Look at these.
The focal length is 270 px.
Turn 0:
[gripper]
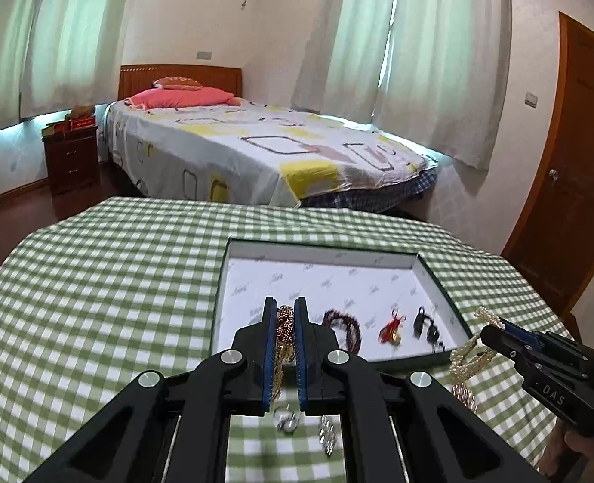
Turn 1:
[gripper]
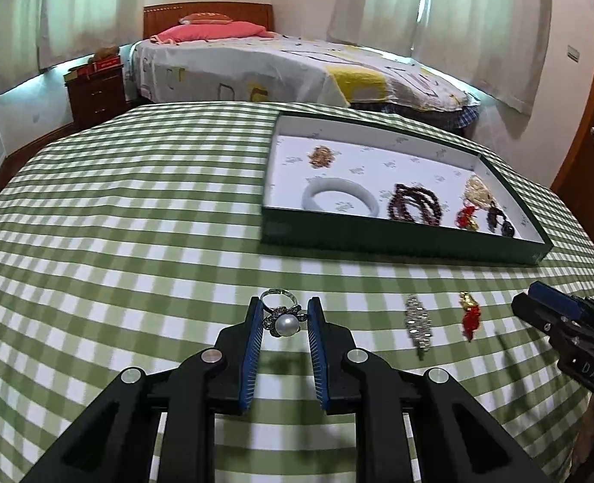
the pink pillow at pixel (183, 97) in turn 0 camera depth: 1705 mm
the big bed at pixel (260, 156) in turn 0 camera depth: 664 mm
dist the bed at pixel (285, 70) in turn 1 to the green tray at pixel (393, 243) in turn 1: 556 mm
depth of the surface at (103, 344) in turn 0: 221 mm
